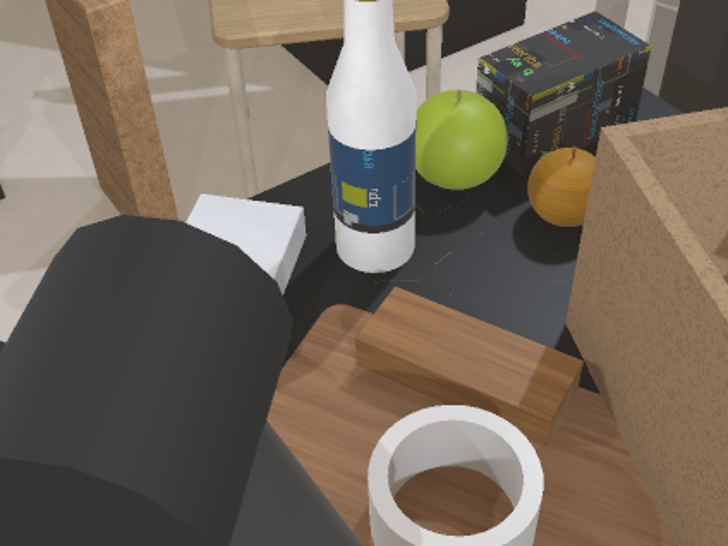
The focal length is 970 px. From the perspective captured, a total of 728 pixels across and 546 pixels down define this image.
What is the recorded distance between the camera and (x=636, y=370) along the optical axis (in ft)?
1.862

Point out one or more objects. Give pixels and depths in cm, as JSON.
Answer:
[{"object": "box", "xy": [564, 86], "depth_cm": 75.1}, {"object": "block", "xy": [469, 363], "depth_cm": 61.9}, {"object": "bottle", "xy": [371, 126], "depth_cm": 62.4}]

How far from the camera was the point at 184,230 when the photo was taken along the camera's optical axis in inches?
10.47

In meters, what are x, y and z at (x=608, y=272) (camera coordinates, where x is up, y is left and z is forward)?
(0.001, -0.149, 0.584)

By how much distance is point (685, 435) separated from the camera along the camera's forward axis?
515 millimetres

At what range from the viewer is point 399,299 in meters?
0.660

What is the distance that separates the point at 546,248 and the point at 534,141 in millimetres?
95

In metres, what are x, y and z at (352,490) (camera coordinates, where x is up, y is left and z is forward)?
(-0.133, 0.007, 0.588)

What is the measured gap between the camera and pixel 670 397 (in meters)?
0.527

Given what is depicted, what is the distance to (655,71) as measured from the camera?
1.653 meters

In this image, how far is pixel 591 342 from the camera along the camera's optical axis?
0.634 metres

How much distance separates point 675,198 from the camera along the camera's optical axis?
0.596m
